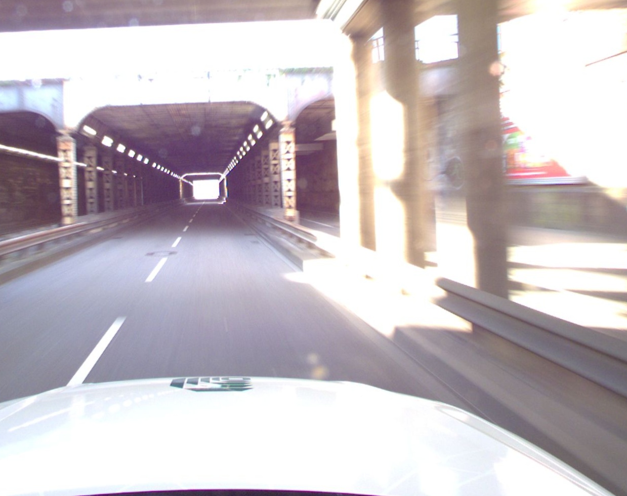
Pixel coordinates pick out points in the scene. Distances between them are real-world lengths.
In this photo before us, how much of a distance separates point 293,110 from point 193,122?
612 cm

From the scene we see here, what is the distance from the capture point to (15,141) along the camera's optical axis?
2221 centimetres

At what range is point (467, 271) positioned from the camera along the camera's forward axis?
211 inches

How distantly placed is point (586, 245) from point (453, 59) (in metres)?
7.00

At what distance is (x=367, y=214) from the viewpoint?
9146 mm

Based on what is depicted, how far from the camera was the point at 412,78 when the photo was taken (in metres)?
6.97

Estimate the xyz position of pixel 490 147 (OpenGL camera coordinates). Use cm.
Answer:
(161, 97, -511)

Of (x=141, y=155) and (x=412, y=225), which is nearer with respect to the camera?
(x=412, y=225)

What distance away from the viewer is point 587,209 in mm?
13113

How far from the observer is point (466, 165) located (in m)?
5.19

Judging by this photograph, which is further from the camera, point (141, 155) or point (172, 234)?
point (141, 155)

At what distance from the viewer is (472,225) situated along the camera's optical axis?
17.2 feet

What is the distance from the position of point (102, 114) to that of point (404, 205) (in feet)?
46.6

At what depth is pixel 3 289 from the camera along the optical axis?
8.29 meters

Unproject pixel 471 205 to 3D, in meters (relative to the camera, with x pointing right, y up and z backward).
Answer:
(1.46, 0.43, -5.24)

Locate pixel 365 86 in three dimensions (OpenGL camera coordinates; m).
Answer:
(0.86, 2.84, -8.86)

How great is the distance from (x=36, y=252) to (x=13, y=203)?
15.8 m

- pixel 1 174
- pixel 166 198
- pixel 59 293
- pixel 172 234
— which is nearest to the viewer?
pixel 59 293

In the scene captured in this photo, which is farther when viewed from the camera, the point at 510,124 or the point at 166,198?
the point at 166,198

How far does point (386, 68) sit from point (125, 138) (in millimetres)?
20980

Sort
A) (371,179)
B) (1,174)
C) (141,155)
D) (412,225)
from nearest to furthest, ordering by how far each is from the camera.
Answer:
(412,225), (371,179), (1,174), (141,155)

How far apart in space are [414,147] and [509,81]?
2.05m

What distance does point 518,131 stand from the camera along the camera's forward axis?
530 centimetres
